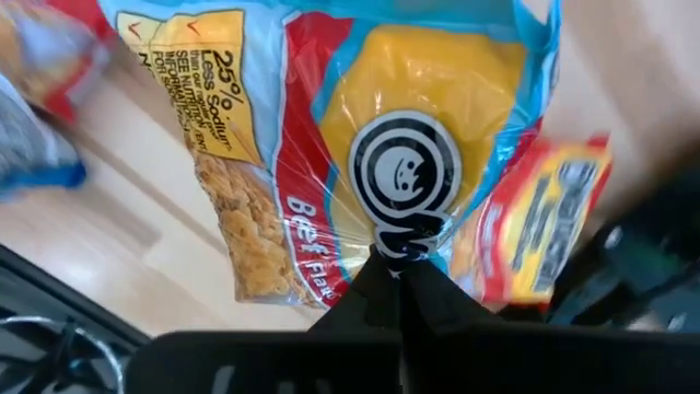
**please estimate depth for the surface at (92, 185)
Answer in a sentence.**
In this image, the depth of the surface at (92, 185) is roughly 229 millimetres.

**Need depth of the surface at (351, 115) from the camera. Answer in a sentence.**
From the viewpoint of this photo, the surface at (351, 115) is 86 millimetres away.

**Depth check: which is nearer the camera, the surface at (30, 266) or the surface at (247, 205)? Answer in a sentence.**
Of the surface at (30, 266) and the surface at (247, 205), the one in front from the camera's view is the surface at (247, 205).

